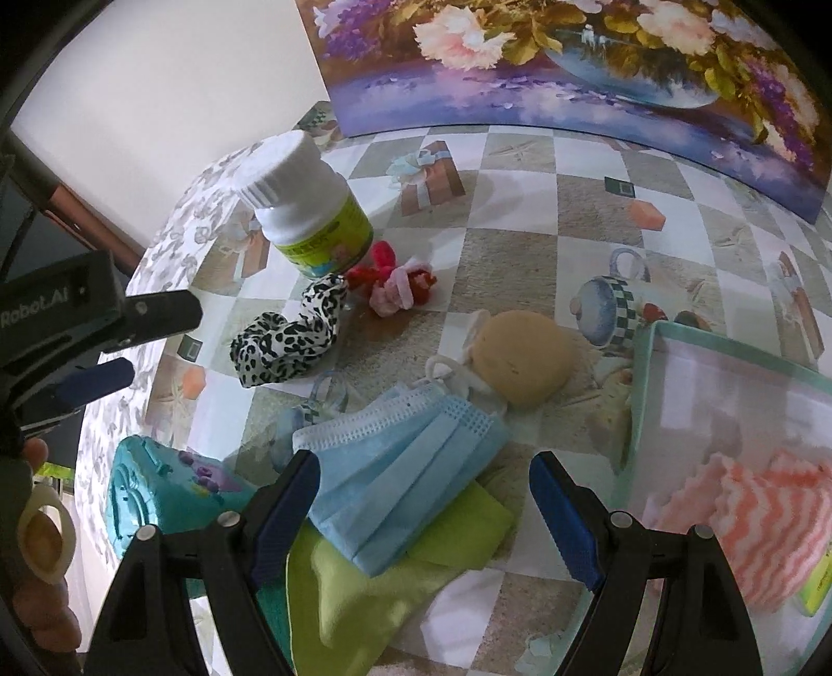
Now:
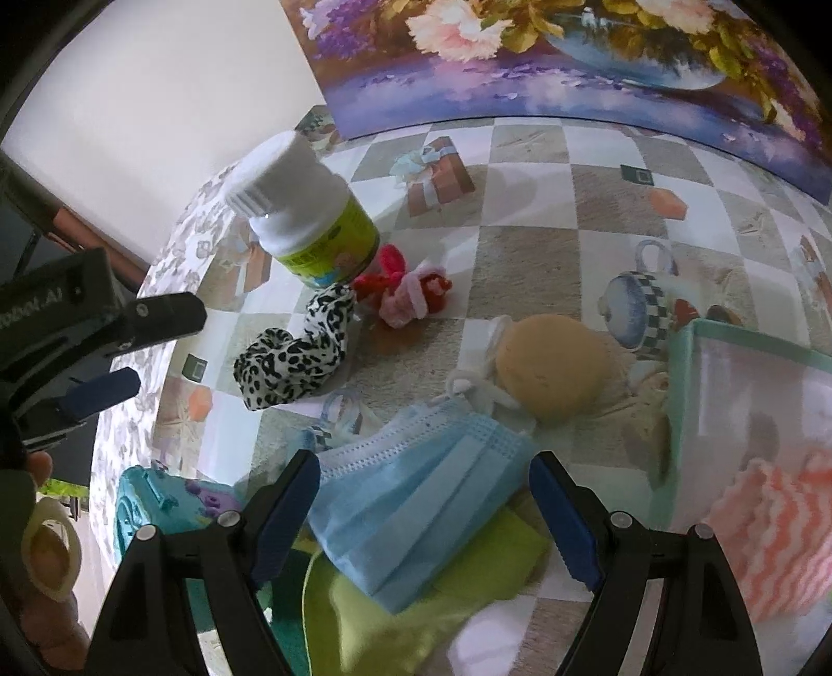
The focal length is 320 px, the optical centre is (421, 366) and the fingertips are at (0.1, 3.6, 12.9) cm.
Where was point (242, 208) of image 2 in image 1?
[250, 199]
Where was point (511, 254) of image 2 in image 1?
[493, 254]
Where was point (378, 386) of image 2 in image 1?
[364, 369]
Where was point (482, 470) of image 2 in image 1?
[455, 445]
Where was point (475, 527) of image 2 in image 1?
[447, 497]
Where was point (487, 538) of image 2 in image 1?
[458, 509]
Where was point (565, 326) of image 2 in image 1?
[538, 322]
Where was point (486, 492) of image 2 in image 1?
[459, 466]
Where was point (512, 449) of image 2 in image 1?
[483, 428]
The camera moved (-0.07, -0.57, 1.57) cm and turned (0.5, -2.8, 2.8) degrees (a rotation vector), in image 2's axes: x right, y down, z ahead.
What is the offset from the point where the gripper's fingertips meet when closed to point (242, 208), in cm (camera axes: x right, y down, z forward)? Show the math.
Same point in image 1: (250, 199)
Lens distortion: too large to triangulate
Estimated depth ≈ 11.9 cm
Right of the camera ≈ -8.4 cm
Down from the camera ≈ -7.4 cm
From the fingertips = (right, down, depth) - fingertips = (-8.4, -7.4, 11.9) - (0.1, 3.6, 12.9) = (-8.5, -11.0, -1.0) cm
Is that point where the fingertips would close? no
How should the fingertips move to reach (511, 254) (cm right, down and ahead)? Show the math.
Same point in image 1: (493, 254)
Lens distortion: small
Without the rotation = (493, 254) rotated by (-0.5, 2.8, -2.8) degrees = (504, 252)
Shift in x = 504 - 511 = -7 px, too small to triangulate
Estimated depth ≈ 17.0 cm
Right of the camera ≈ 5.1 cm
Down from the camera ≈ -6.4 cm
From the fingertips = (right, down, depth) - fingertips = (5.1, -6.4, 17.0) - (0.1, 3.6, 12.9) = (5.0, -10.0, 4.1) cm
Is that point where the fingertips would close? no
